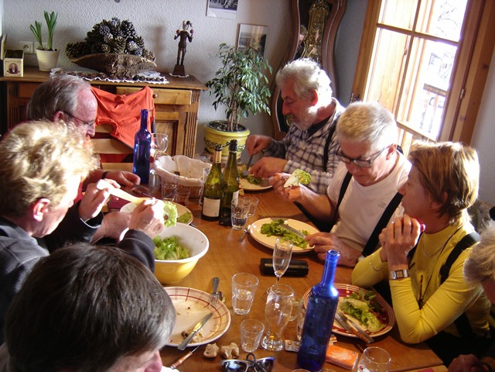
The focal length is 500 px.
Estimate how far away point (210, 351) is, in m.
1.339
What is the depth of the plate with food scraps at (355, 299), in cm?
164.8
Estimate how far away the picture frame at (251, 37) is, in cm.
448.4
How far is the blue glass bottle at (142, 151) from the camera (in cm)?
245.9
